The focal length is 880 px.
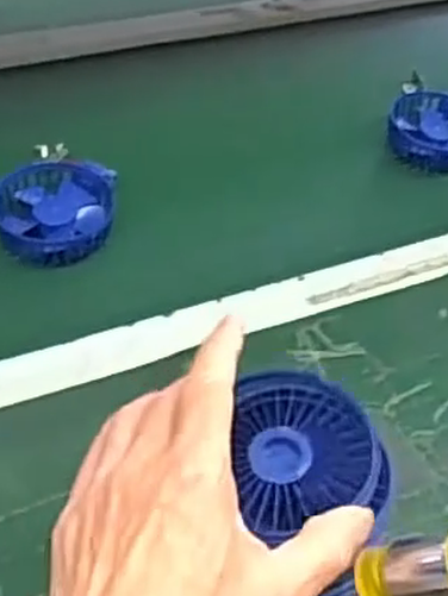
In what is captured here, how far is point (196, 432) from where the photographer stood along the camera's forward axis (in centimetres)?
34.8

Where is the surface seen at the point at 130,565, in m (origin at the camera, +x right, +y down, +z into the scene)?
(-0.033, 0.094, 0.322)

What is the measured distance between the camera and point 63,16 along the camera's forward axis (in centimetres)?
107.6

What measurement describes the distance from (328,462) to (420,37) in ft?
2.27

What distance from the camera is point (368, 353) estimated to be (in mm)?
585

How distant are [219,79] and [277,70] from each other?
0.213 feet

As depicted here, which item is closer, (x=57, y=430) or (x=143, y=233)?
(x=57, y=430)

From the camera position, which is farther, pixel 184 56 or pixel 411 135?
pixel 184 56

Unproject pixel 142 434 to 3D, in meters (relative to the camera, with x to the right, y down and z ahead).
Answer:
(-0.033, 0.055, 0.367)

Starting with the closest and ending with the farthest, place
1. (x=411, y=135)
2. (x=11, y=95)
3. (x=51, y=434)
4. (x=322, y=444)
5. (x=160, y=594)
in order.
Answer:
(x=160, y=594), (x=322, y=444), (x=51, y=434), (x=411, y=135), (x=11, y=95)

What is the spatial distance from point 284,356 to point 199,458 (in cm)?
24.4

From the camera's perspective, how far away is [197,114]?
37.64 inches

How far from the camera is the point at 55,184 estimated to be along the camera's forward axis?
0.68 m

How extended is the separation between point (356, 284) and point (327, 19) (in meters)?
0.42

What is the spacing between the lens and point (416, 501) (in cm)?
52.0

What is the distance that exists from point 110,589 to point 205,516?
0.134 ft

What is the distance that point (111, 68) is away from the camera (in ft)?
2.98

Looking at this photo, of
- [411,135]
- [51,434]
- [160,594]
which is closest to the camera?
[160,594]

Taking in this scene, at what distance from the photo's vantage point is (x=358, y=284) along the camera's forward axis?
635mm

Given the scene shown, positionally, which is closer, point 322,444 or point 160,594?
point 160,594

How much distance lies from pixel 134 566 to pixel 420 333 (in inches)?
13.03

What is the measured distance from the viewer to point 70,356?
22.54 inches

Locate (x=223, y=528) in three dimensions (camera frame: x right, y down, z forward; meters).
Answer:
(0.000, 0.084, 0.331)
